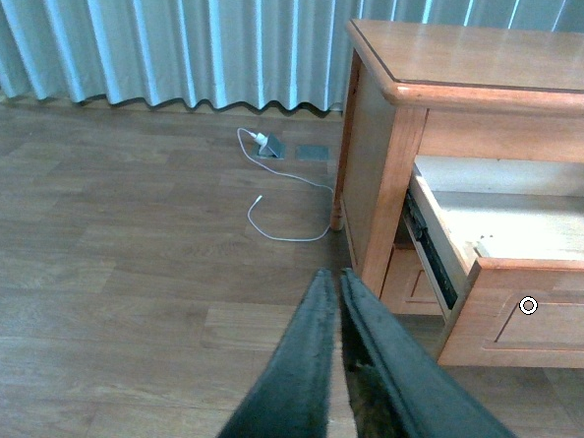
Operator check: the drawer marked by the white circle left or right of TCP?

Right.

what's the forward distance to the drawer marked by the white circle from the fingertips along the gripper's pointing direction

18.0 centimeters.

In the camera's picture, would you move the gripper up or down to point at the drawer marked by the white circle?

Down.

